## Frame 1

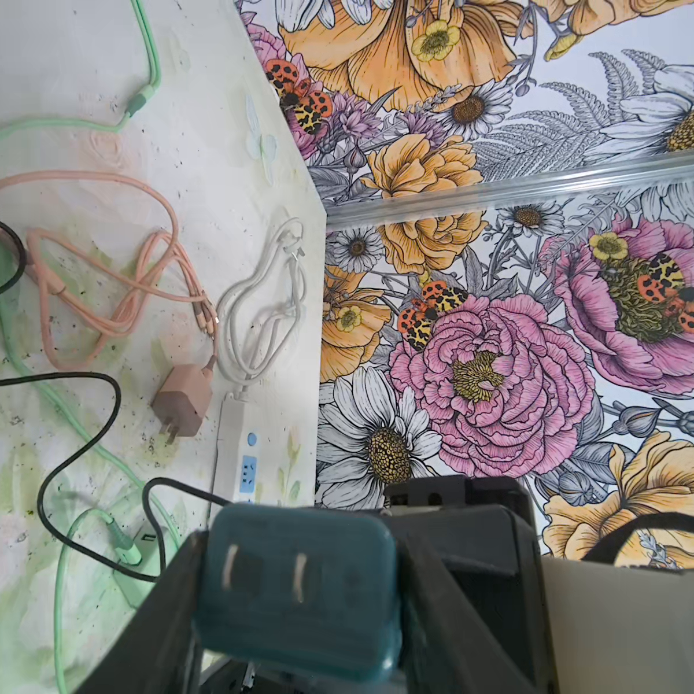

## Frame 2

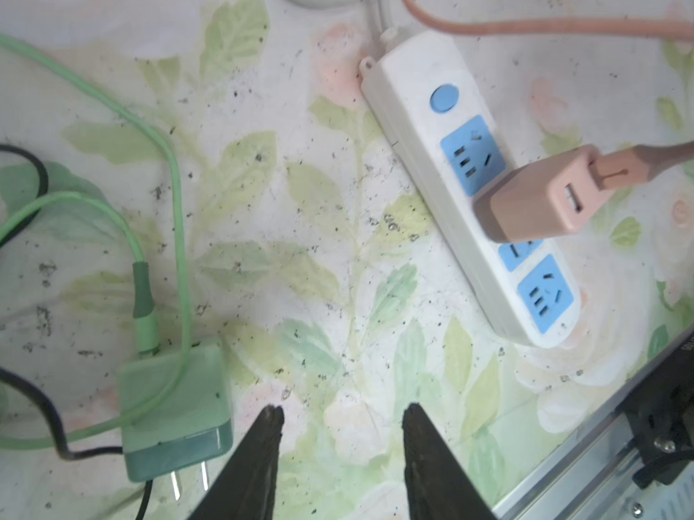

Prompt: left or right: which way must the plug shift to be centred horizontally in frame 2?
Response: left

